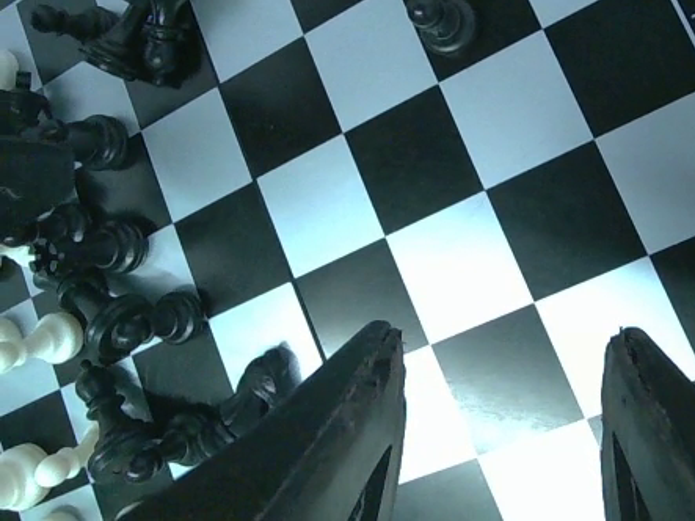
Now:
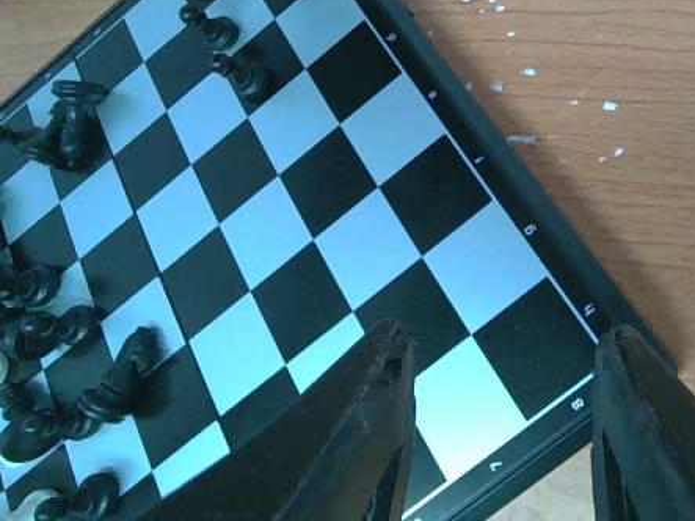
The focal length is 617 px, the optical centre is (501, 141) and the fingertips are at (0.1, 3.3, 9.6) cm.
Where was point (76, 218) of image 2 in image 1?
[165, 162]
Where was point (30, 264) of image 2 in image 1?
[105, 215]
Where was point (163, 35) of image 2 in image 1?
out of view
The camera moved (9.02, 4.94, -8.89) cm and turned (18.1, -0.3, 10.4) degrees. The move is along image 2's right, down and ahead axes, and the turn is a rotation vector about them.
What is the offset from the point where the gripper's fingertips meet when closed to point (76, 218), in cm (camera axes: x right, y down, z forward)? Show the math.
Same point in image 1: (165, 162)
Lens distortion: small
Without the rotation = (165, 162) rotated by (-18.1, 0.3, -10.4) degrees = (171, 432)
Shift in y = 432 - 218 = 214 px
Pixels from centre = 432 - 141 = 291 px
Depth = (focal length · move down - pixels from centre · move ahead) / shift = (617 · 4.94 - 291 · (-8.89)) / 214 = (3047.98 - (-2586.99)) / 214 = 5634.97 / 214 = 26.3 cm
Right of the camera ≈ -18.4 cm
Down from the camera ≈ 3.4 cm
Offset = (right, down, depth) - fingertips = (-18.4, 3.4, 26.3) - (0.1, 3.3, 9.6) = (-18.5, 0.1, 16.7) cm
Is that point where the fingertips would close? no
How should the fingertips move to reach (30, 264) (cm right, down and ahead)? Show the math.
Same point in image 1: (105, 215)
Lens distortion: small
Without the rotation = (105, 215) rotated by (-18.1, 0.3, -10.4) degrees = (105, 508)
Shift in y = 508 - 264 = 244 px
Pixels from centre = 508 - 141 = 367 px
Depth = (focal length · move down - pixels from centre · move ahead) / shift = (617 · 4.94 - 367 · (-8.89)) / 244 = (3047.98 - (-3262.63)) / 244 = 6310.61 / 244 = 25.9 cm
Right of the camera ≈ -20.1 cm
Down from the camera ≈ 5.2 cm
Offset = (right, down, depth) - fingertips = (-20.1, 5.2, 25.9) - (0.1, 3.3, 9.6) = (-20.2, 1.9, 16.3) cm
Is that point where the fingertips would close? no
